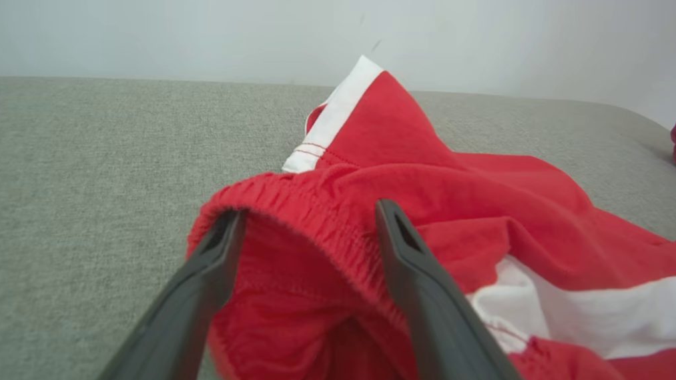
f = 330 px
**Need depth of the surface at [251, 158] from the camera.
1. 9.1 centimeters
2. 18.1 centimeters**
2

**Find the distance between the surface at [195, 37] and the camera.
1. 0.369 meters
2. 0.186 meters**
1

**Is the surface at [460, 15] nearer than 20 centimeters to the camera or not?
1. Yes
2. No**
2

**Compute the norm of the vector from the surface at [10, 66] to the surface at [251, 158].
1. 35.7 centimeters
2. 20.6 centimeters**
1

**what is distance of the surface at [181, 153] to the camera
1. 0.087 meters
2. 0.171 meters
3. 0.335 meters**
2

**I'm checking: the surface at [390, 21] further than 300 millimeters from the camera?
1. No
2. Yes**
2

